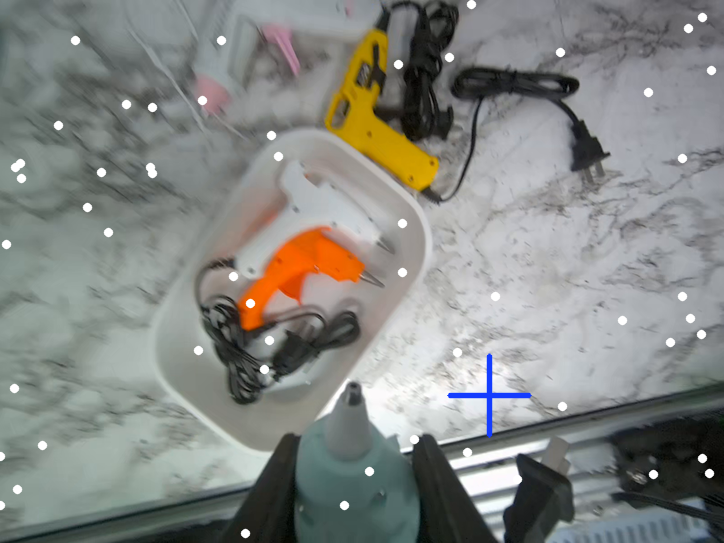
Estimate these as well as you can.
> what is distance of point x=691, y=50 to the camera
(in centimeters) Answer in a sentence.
Point x=691, y=50 has a depth from the camera of 29.3 centimetres.
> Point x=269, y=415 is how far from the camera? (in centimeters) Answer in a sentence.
In this image, the depth of point x=269, y=415 is roughly 30.6 centimetres.
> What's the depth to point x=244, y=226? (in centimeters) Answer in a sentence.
Along the camera's viewing axis, point x=244, y=226 is 27.8 centimetres out.
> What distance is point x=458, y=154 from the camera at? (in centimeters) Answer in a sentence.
The distance from the camera to point x=458, y=154 is 29.7 centimetres.
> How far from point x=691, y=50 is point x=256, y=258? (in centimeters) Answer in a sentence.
The 3D distance between point x=256, y=258 and point x=691, y=50 comes to 43.5 centimetres.
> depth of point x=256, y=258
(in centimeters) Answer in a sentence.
Seen from the camera, point x=256, y=258 lies at a depth of 25.9 centimetres.
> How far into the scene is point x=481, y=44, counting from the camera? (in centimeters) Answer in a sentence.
From the look of it, point x=481, y=44 is 29.1 centimetres from the camera.
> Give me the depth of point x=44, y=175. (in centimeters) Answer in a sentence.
Point x=44, y=175 is at a depth of 29.4 centimetres.
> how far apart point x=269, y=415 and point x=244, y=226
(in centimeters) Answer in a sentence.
Measured point to point, point x=269, y=415 and point x=244, y=226 are 18.0 centimetres apart.
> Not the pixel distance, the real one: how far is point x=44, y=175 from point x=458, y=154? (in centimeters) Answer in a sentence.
The estimated distance from point x=458, y=154 to point x=44, y=175 is 41.0 centimetres.
